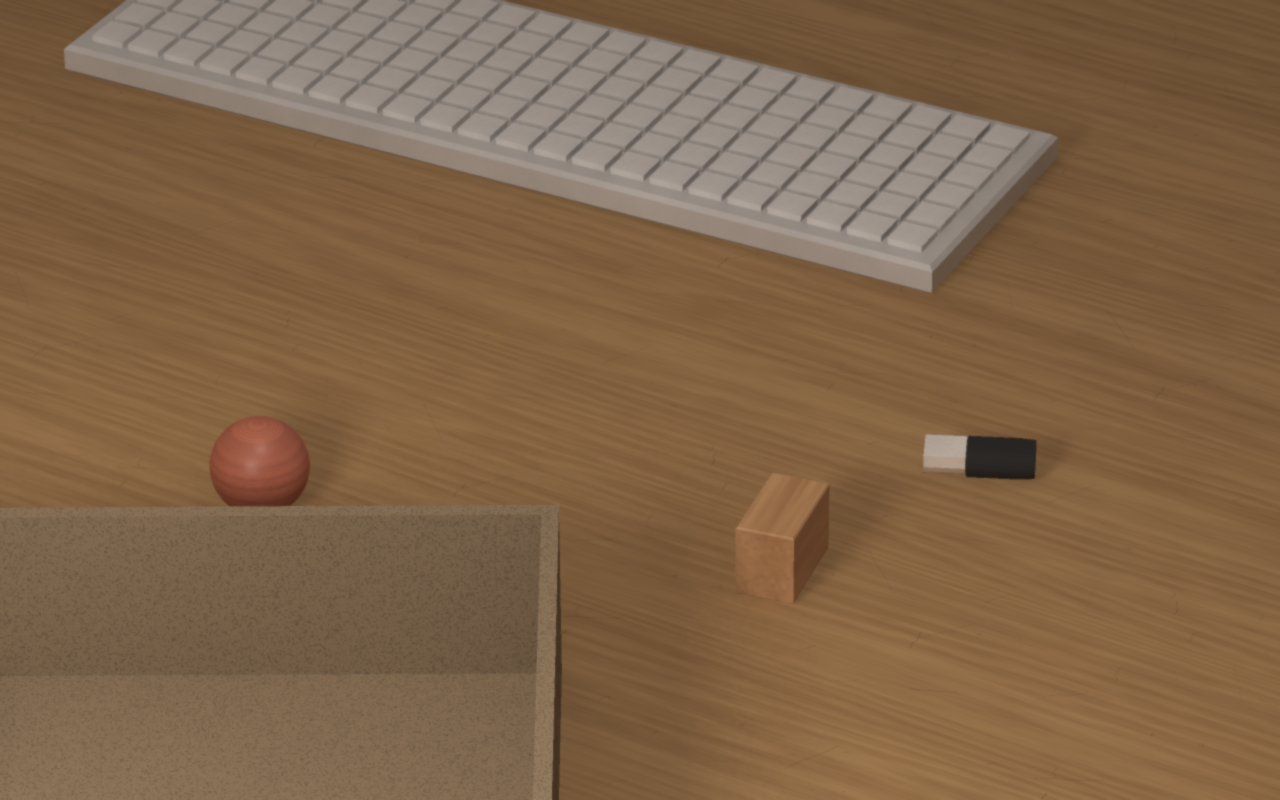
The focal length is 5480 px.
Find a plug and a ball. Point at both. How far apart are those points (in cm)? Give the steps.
Plug: at (981, 456), depth ≈ 218.8 cm
Ball: at (259, 463), depth ≈ 214.9 cm
Difference across the image ≈ 28.6 cm
Depth difference = 218.8 - 214.9 = 3.9 cm
Straight-line distance = √(difference across the image² + depth difference²) = √(28.6² + 3.9²) = 28.9 cm
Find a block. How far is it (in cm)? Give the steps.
Position in the image: (782, 538)
Edges: (769, 599), (794, 477)
Apparent size = √((794 - 769)² + (599 - 477)²) = 125 px
Actual size ≈ 5.1 cm
Distance from the camera = focal length × actual size / apparent size = 5480 × 5.1 / 125 = 223.6 cm
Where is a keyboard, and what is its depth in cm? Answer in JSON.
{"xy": [596, 120], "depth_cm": 241.1}
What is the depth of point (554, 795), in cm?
193.2
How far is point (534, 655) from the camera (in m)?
2.072
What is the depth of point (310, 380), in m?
2.261
